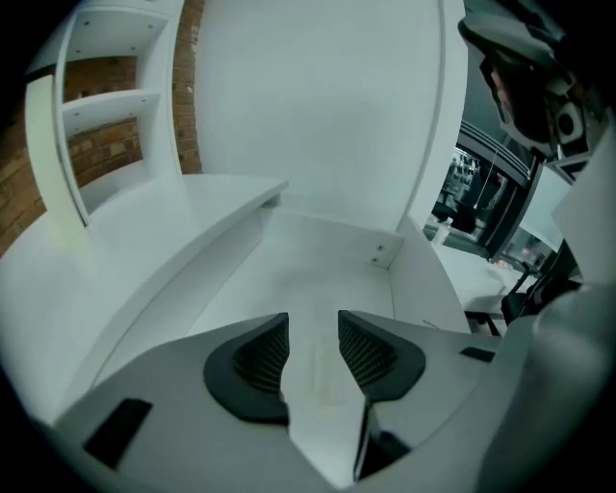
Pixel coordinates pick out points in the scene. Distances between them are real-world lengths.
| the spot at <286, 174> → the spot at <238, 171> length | 24.5 cm. |
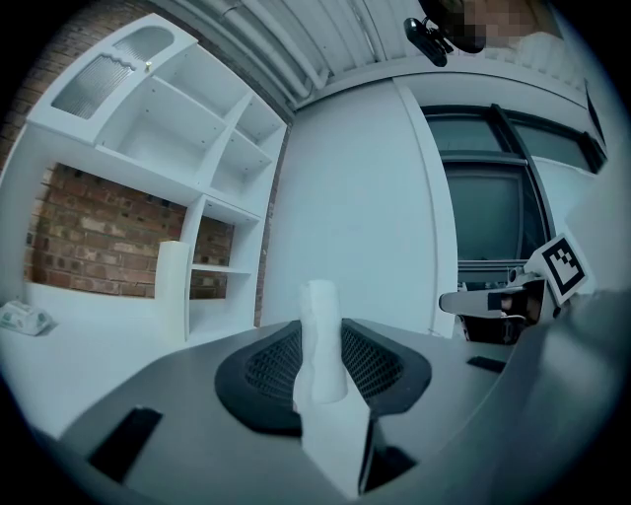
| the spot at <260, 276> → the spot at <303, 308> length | 95.9 cm. |
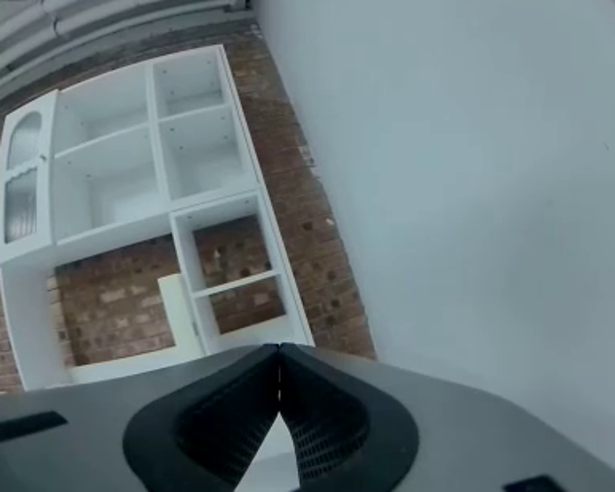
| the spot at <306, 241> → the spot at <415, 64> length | 73.0 cm. |
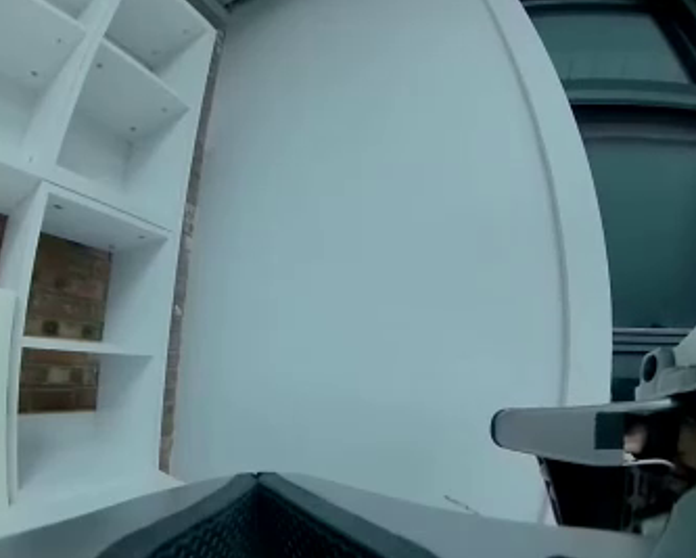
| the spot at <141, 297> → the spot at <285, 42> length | 108.7 cm. |
